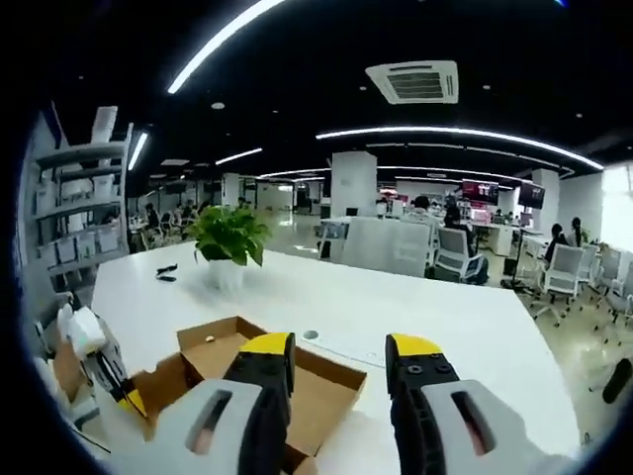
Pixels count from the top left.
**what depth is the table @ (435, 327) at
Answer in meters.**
Close to 0.526 m.

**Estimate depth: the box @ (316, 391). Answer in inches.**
The camera is 10.4 in from the box @ (316, 391).

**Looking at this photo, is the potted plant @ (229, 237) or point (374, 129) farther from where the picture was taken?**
The more distant is point (374, 129).

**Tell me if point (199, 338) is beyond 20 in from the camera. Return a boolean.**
False

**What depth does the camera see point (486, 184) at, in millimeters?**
Estimated at 2512 mm.

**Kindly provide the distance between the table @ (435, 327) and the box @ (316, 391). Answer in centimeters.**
Roughly 41.9 cm in a straight line.

